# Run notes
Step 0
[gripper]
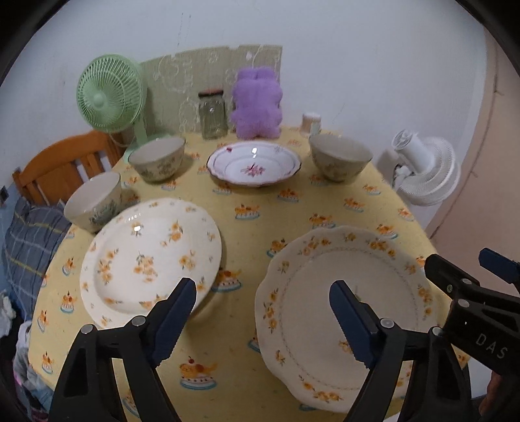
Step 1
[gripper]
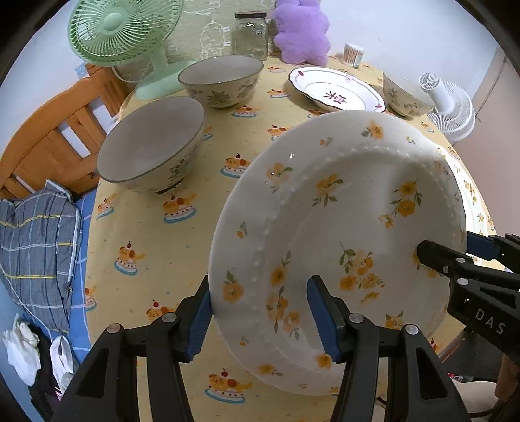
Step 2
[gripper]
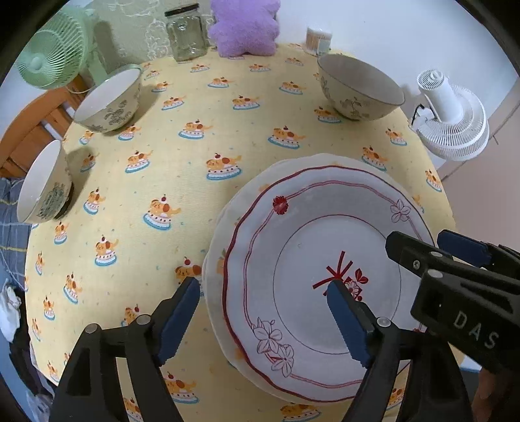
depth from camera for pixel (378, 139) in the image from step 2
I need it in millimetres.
226 mm

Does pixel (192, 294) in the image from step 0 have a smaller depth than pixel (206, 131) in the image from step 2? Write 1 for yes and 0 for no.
1

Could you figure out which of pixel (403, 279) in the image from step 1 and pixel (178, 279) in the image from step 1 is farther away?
pixel (178, 279) in the image from step 1

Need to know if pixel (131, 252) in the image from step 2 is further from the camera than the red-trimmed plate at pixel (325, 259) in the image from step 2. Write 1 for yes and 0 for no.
1

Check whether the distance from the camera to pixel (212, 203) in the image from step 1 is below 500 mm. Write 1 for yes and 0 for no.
1

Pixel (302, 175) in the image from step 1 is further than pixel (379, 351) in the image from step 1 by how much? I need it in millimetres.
36 mm

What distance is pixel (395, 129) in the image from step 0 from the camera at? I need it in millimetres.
589 mm

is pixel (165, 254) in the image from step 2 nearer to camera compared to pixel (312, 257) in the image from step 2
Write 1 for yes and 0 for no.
0

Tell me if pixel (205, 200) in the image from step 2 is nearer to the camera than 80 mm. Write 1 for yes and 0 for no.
0

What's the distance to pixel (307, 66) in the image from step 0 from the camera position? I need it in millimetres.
446 mm

